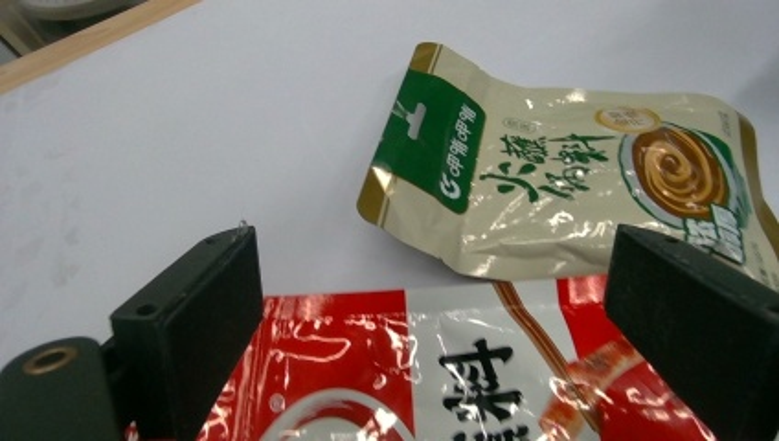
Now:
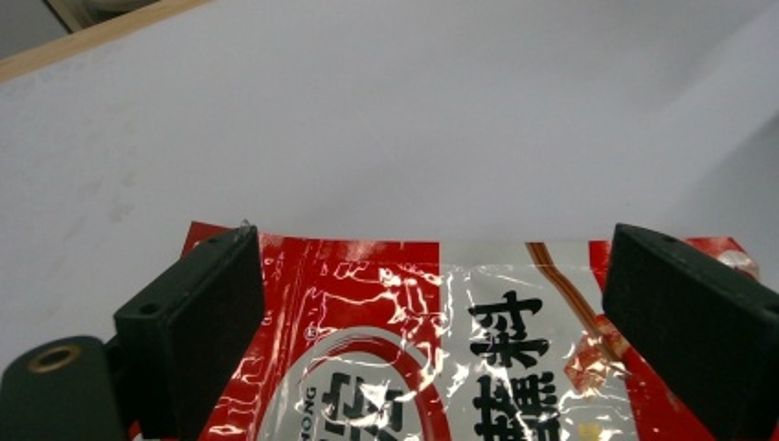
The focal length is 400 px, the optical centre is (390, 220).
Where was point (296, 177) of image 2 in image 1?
[253, 221]
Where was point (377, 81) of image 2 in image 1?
[333, 107]
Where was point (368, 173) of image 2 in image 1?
[328, 212]
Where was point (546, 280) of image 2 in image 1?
[515, 323]
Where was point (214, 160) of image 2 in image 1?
[164, 208]
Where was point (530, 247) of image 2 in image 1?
[497, 287]
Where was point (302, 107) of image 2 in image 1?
[255, 141]
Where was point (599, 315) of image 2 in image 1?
[570, 362]
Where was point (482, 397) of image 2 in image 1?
out of view
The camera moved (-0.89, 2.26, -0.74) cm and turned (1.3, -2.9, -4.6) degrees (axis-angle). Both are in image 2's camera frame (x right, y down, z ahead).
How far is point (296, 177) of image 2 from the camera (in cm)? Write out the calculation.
Same point in image 1: (253, 221)
Lens distortion: small
With the camera's turn undone = (253, 221) rotated by (-1.3, 2.9, 4.6) degrees = (275, 220)
Shift in y = 220 - 177 = 43 px
Pixels from centre = 220 - 220 = 0 px
Depth = (focal length * move down - pixels from centre * move ahead) / shift = (400 * 2.26 - 0 * (-0.74)) / 43 = (904 - 0) / 43 = 904 / 43 = 21.0 cm
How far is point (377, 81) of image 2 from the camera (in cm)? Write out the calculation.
Same point in image 1: (333, 107)
Lens distortion: small
With the camera's turn undone = (333, 107) rotated by (-1.3, 2.9, 4.6) degrees = (363, 114)
Shift in y = 114 - 81 = 33 px
Pixels from centre = 114 - 220 = -106 px
Depth = (focal length * move down - pixels from centre * move ahead) / shift = (400 * 2.26 - (-106) * (-0.74)) / 33 = (904 - 78.44) / 33 = 825.56 / 33 = 25.0 cm
